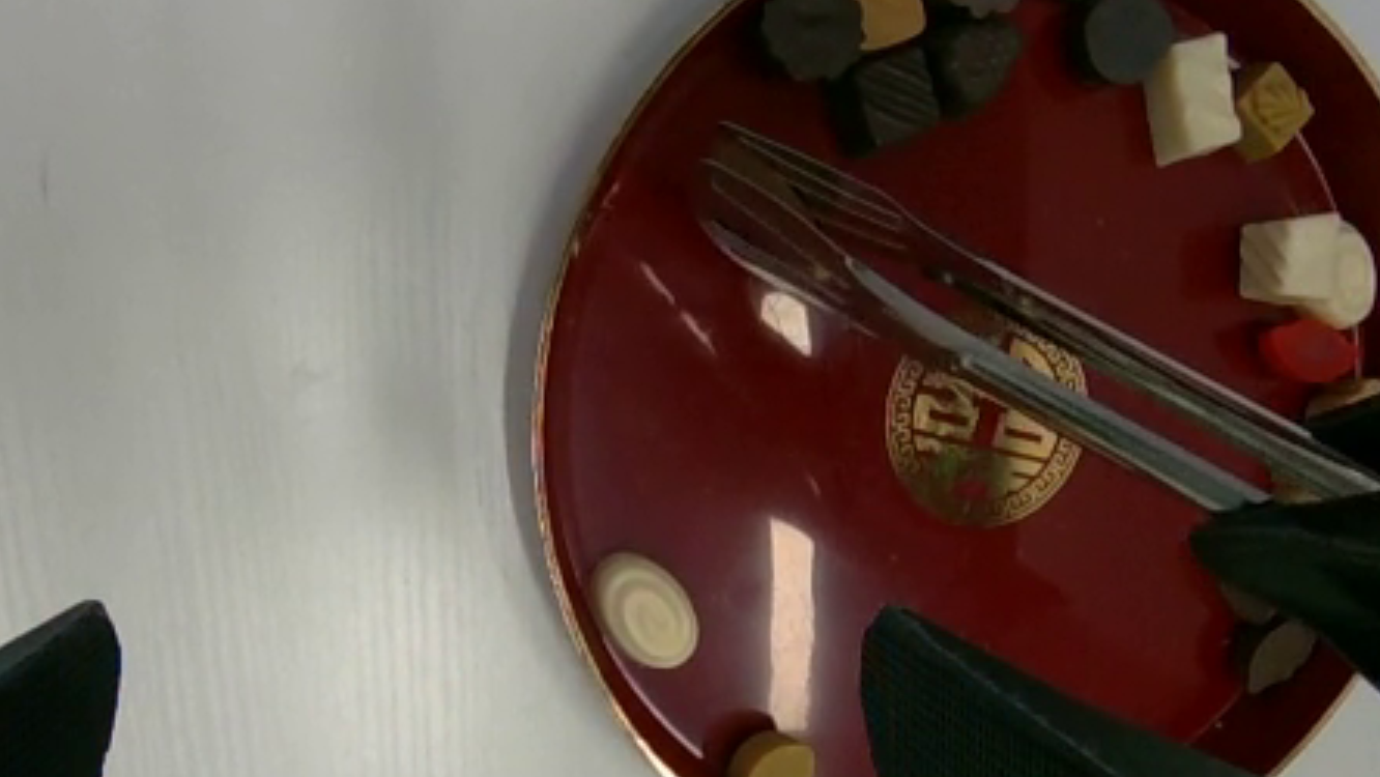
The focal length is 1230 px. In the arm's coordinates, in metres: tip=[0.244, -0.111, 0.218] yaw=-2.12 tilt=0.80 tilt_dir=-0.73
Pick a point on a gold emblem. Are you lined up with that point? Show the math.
Gold emblem: at (980, 464)
Where the gripper would land if lowered vertically: (363, 488)
Gap right in the picture ≈ 0.193 m
Gap up in the picture ≈ 0.005 m
Picture right, in the arm's axes = (cos(yaw), sin(yaw)) = (cos(-2.12), sin(-2.12)) = (-0.522, -0.853)
Picture up, in the arm's axes = (-sin(yaw), cos(yaw)) = (0.853, -0.522)
Move = gap right * picture right + gap up * picture up = 0.193 * (-0.522, -0.853) + 0.005 * (0.853, -0.522) = (-0.096, -0.167) m
Goal = tip + move = (0.244, -0.111) + (-0.096, -0.167) = (0.148, -0.278) m
Distance to move = sqrt((-0.096)^2 + (-0.167)^2) = 0.193 m
Lined up (within 0.02 m)? 0.193 >= 0.02, so no
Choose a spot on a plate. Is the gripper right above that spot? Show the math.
Plate: at (731, 436)
Where the gripper would land if lowered vertically: (363, 488)
Gap right in the picture ≈ 0.110 m
Gap up in the picture ≈ 0.014 m
Picture right, in the arm's axes = (cos(yaw), sin(yaw)) = (cos(-2.12), sin(-2.12)) = (-0.522, -0.853)
Picture up, in the arm's axes = (-sin(yaw), cos(yaw)) = (0.853, -0.522)
Move = gap right * picture right + gap up * picture up = 0.110 * (-0.522, -0.853) + 0.014 * (0.853, -0.522) = (-0.045, -0.101) m
Goal = tip + move = (0.244, -0.111) + (-0.045, -0.101) = (0.199, -0.212) m
Distance to move = sqrt((-0.045)^2 + (-0.101)^2) = 0.111 m
Lined up (within 0.02 m)? 0.111 >= 0.02, so no
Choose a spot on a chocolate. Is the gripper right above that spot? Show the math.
Chocolate: at (812, 17)
Where the gripper would land if lowered vertically: (363, 488)
Gap right in the picture ≈ 0.122 m
Gap up in the picture ≈ 0.132 m
Picture right, in the arm's axes = (cos(yaw), sin(yaw)) = (cos(-2.12), sin(-2.12)) = (-0.522, -0.853)
Picture up, in the arm's axes = (-sin(yaw), cos(yaw)) = (0.853, -0.522)
Move = gap right * picture right + gap up * picture up = 0.122 * (-0.522, -0.853) + 0.132 * (0.853, -0.522) = (0.049, -0.173) m
Goal = tip + move = (0.244, -0.111) + (0.049, -0.173) = (0.293, -0.284) m
Distance to move = sqrt(0.049^2 + (-0.173)^2) = 0.180 m
Lined up (within 0.02 m)? 0.180 >= 0.02, so no
